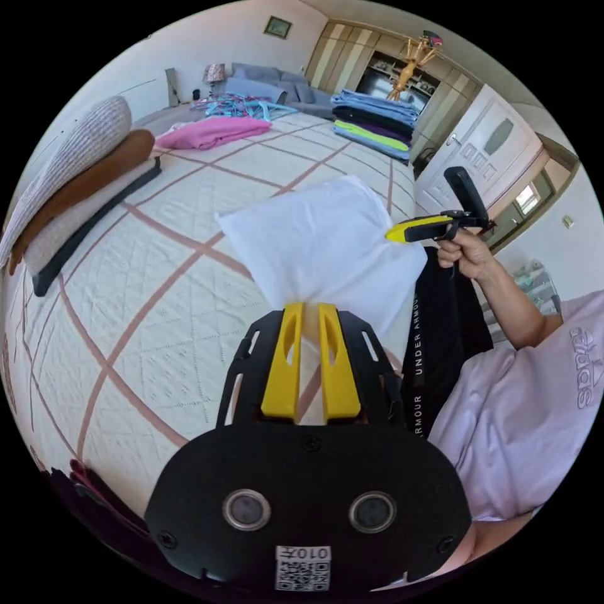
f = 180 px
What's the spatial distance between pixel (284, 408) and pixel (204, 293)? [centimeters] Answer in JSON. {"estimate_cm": 15.5}
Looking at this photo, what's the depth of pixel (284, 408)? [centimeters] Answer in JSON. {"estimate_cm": 6.3}
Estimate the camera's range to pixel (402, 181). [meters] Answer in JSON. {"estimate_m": 0.476}
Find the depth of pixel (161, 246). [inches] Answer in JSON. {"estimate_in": 7.0}
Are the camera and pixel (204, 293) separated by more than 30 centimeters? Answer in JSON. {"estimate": false}
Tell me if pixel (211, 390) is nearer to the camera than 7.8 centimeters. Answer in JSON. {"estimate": false}
